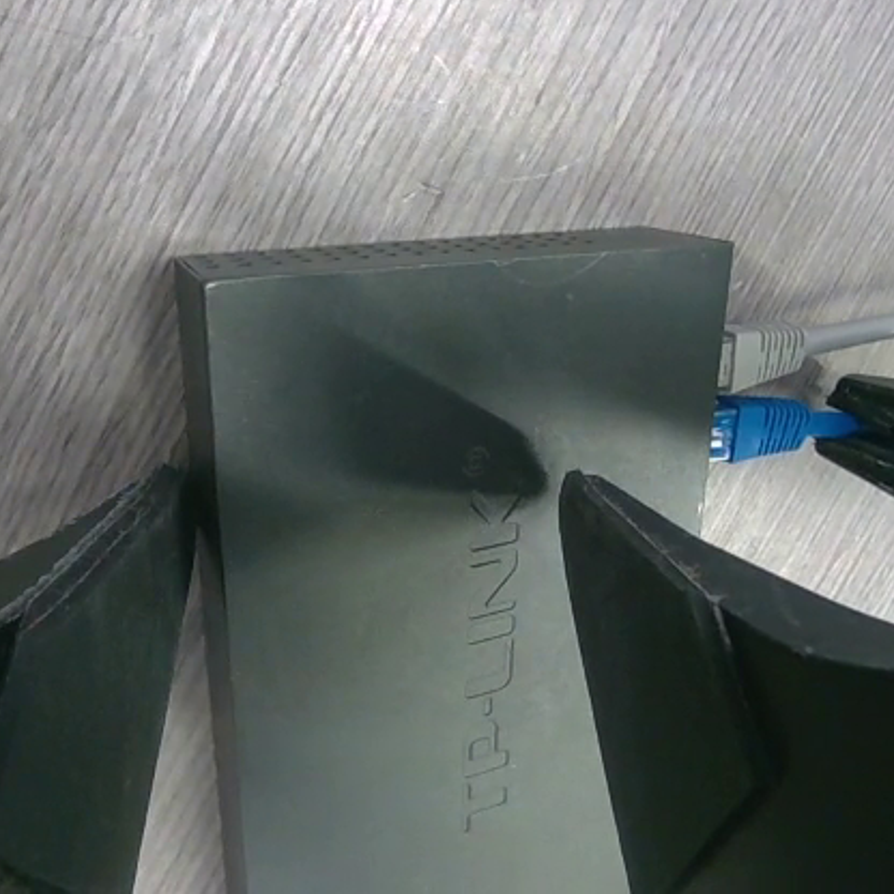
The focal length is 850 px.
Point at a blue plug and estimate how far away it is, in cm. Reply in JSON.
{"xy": [761, 426], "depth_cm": 18.3}
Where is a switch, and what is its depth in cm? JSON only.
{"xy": [439, 443], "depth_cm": 14.1}
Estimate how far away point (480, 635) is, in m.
0.156
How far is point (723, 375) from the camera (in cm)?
17.7
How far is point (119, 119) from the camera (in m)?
0.131
